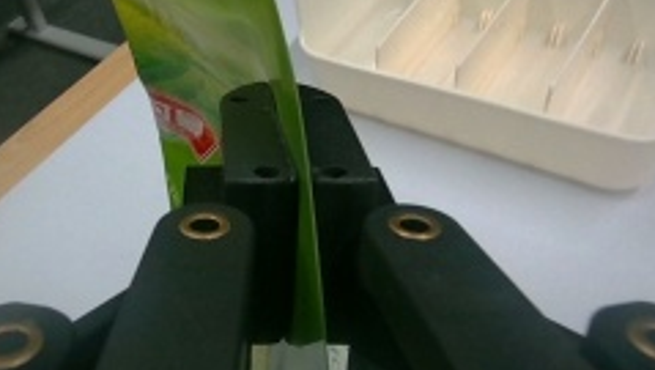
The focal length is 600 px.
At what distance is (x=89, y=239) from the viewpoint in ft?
1.197

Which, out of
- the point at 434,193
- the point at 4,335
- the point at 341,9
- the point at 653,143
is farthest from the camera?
the point at 341,9

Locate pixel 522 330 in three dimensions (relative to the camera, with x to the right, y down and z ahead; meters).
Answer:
(0.019, 0.014, 0.063)

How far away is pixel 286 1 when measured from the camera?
0.539 m

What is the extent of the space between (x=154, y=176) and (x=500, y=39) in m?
0.250

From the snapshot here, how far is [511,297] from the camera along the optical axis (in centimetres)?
6.8

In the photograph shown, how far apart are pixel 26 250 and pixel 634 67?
0.422 m

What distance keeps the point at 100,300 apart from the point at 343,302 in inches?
10.98

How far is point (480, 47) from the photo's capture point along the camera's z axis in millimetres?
383

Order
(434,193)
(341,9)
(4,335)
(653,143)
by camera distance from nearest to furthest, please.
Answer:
(4,335) < (653,143) < (434,193) < (341,9)

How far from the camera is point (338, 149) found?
0.322 feet

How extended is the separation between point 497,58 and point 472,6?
62 millimetres

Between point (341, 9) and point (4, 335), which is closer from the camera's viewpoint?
point (4, 335)

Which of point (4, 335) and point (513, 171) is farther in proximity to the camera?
point (513, 171)

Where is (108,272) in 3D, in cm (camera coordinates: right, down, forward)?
(-13.2, 5.3, 34.6)

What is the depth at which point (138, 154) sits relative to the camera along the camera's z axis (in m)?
0.418

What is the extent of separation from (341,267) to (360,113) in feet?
1.092

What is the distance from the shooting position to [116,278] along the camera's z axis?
0.344 m

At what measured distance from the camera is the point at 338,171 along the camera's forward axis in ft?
0.303

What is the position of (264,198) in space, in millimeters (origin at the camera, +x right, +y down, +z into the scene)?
(-9, 2, 86)

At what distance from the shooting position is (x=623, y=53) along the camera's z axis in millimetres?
434

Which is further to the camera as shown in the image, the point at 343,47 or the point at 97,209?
the point at 343,47

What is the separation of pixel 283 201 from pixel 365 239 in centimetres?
1.4
